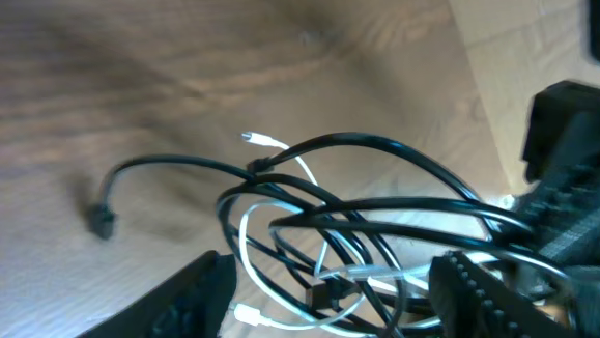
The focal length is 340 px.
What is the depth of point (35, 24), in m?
0.224
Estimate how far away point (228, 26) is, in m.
0.334
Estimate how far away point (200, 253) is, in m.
0.280
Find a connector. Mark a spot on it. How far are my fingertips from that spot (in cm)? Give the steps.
Where the fingertips would meet: pixel (330, 271), depth: about 9.5 cm
Connector: pixel (100, 215), depth: about 23.3 cm
Forward = object depth - fingertip depth = 23.3 - 9.5 = 13.8 cm
Right of the fingertips: about -16.2 cm
Down from the fingertips: about 1.0 cm
Distance = sqrt(forward^2 + right^2 + down^2) = sqrt(13.8^2 + (-16.2)^2 + 1.0^2) = 21.3 cm
